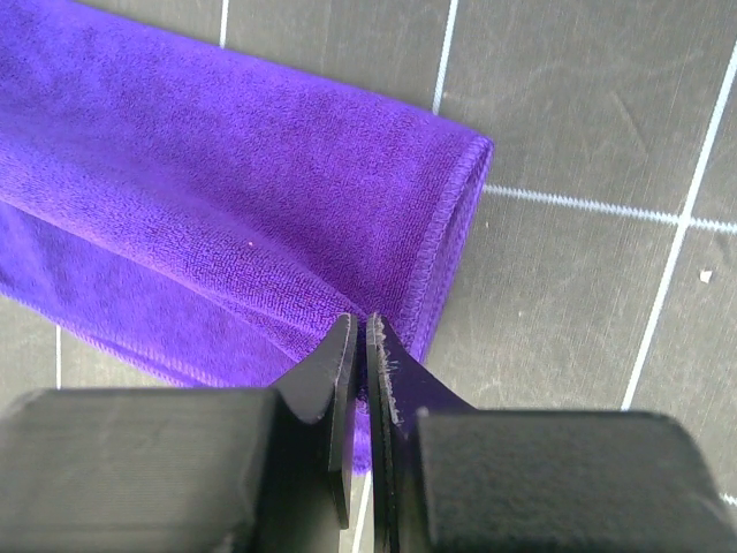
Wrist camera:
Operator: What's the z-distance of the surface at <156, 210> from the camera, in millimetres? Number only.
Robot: 162
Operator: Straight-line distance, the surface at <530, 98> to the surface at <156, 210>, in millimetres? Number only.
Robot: 152
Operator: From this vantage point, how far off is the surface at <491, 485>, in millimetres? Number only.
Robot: 31
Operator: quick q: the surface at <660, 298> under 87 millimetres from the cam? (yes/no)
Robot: no
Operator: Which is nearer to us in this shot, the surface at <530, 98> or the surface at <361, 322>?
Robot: surface at <361, 322>
